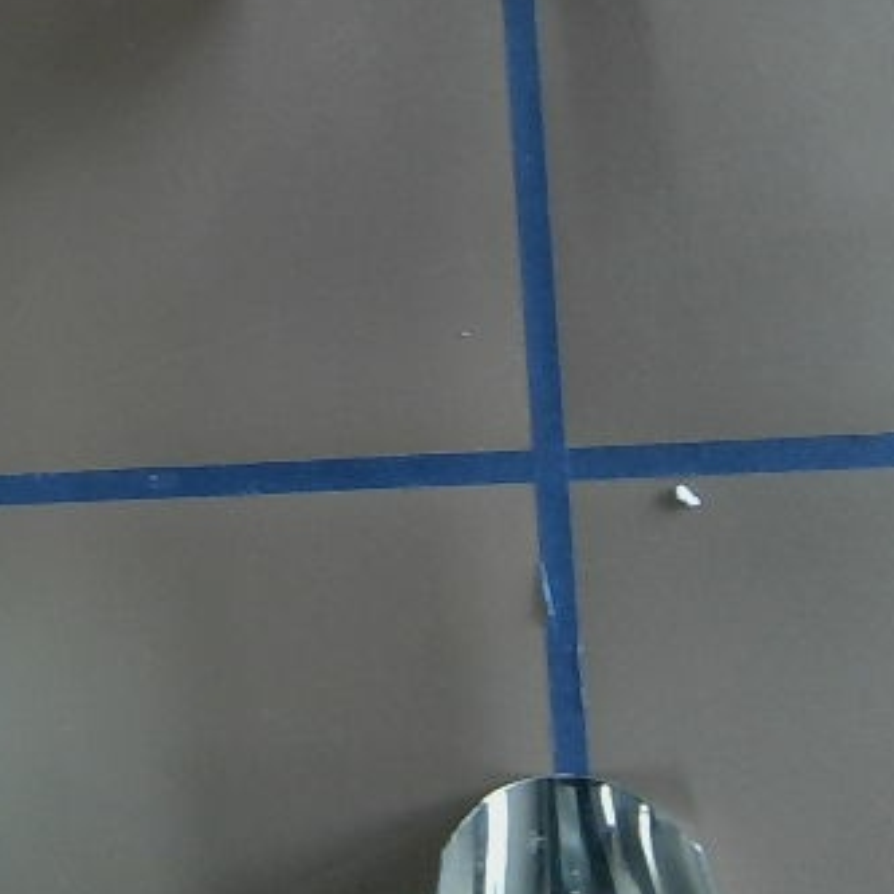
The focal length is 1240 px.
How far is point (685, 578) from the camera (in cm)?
35.8
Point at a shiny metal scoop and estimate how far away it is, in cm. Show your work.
Position in the image: (565, 871)
Edge pixels: (441, 871), (707, 871)
Apparent size = 707 - 441 = 266 px
Real size ≈ 7.3 cm
Depth = focal length × real size / apparent size = 1240 × 7.3 / 266 = 34.0 cm
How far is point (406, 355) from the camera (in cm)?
37.6
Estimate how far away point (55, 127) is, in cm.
40.0
